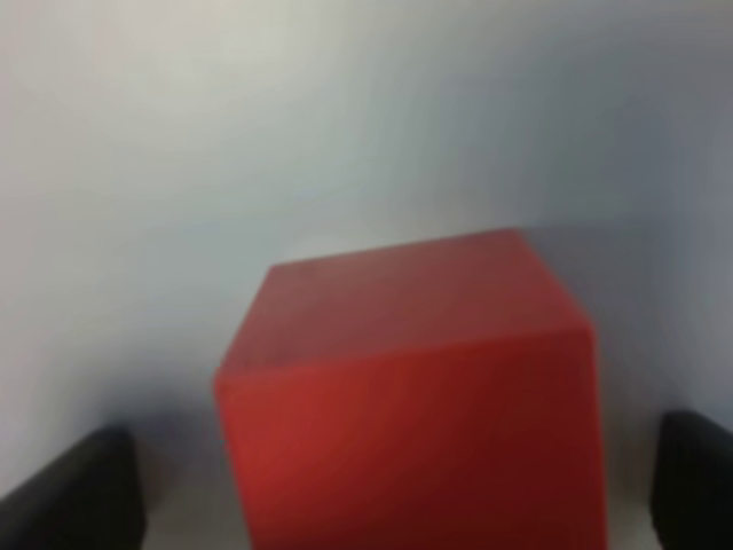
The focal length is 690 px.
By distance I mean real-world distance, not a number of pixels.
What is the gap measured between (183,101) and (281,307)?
3.7 cm

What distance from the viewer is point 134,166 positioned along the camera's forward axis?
0.11 meters

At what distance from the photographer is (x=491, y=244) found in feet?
0.35

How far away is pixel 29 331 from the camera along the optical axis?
4.66 inches

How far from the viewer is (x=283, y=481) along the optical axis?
0.08 meters

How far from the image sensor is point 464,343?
0.08 metres

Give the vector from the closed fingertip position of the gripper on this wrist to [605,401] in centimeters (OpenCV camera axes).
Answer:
(3.8, -0.9, 0.3)

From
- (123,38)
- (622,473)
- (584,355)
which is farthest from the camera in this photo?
(622,473)

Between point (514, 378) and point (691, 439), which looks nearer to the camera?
point (514, 378)

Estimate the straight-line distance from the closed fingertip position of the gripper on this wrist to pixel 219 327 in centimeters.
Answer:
3.7

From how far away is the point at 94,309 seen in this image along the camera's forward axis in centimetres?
11.7

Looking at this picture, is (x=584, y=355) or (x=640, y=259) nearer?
(x=584, y=355)

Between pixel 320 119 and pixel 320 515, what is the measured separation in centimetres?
5.8

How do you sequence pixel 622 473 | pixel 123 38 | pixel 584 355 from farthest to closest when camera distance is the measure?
pixel 622 473, pixel 123 38, pixel 584 355

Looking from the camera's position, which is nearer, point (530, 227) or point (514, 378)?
point (514, 378)

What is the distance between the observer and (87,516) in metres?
0.10

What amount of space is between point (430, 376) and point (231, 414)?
0.02 metres

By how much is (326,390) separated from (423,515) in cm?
2.0

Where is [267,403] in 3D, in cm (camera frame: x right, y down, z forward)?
(-1.1, 1.4, 8.0)

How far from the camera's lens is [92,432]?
0.12m

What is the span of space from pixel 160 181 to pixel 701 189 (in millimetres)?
85

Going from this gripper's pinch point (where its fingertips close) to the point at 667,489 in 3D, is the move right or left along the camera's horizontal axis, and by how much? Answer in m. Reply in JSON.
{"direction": "right", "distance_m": 0.045}

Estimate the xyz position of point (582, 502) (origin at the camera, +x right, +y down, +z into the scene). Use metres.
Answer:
(0.026, 0.027, 0.084)

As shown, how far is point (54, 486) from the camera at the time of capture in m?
0.10

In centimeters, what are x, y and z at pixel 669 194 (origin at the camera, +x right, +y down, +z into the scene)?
(4.8, -1.3, 11.0)
